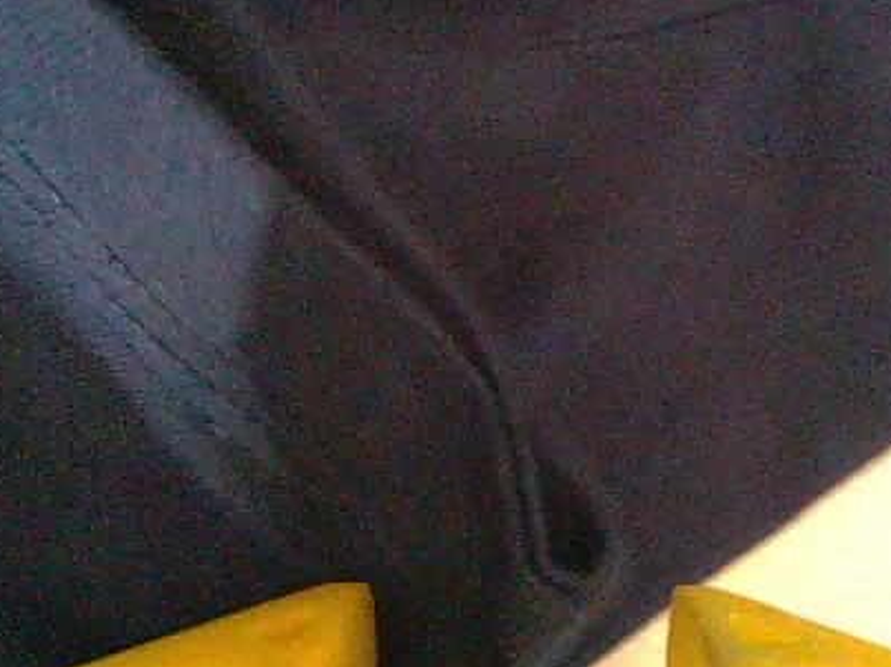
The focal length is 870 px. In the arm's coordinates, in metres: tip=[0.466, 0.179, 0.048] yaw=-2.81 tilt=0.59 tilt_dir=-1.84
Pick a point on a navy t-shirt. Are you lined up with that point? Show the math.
Navy t-shirt: pixel (697, 52)
Where the gripper would land: (514, 619)
Offset right in the picture ≈ 0.036 m
Offset up in the picture ≈ 0.073 m
Picture right, in the arm's axes = (cos(yaw), sin(yaw)) = (cos(-2.81), sin(-2.81)) = (-0.946, -0.326)
Picture up, in the arm's axes = (-sin(yaw), cos(yaw)) = (0.326, -0.946)
Move = offset right · picture right + offset up · picture up = 0.036 · (-0.946, -0.326) + 0.073 · (0.326, -0.946) = (-0.010, -0.081) m
New position = tip + move = (0.466, 0.179) + (-0.010, -0.081) = (0.456, 0.098) m
Length of the move = √((-0.010)² + (-0.081)²) = 0.082 m
Lined up (within 0.02 m)? 0.082 ≥ 0.02, so no
